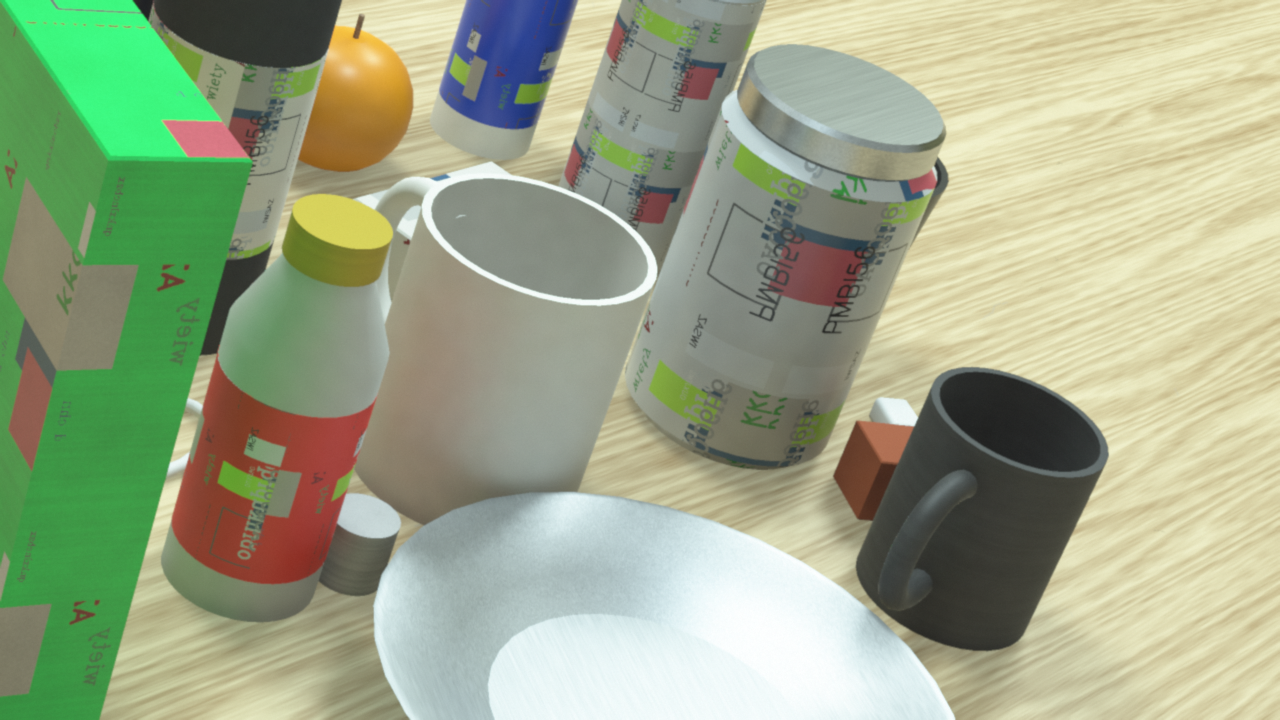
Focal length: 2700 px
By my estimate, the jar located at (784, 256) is 0.945 m from the camera.
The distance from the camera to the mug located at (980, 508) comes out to 0.911 m.
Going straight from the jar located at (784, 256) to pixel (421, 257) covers 0.140 m.
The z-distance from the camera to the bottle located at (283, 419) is 0.789 m.
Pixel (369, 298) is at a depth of 0.789 m.
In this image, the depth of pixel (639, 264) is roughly 0.906 m.
